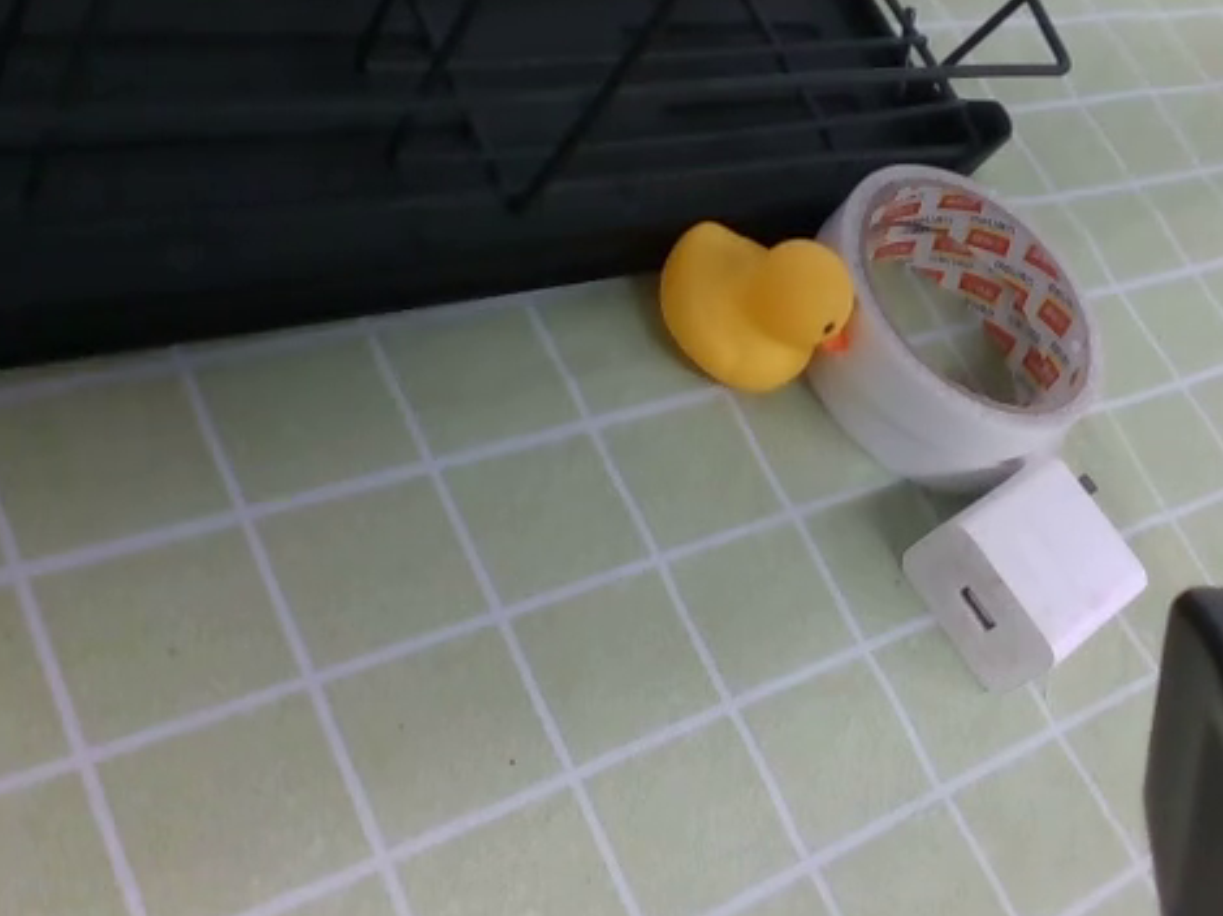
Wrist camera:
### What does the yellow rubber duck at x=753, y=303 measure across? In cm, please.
~5.2cm

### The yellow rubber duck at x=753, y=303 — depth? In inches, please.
~16.8in

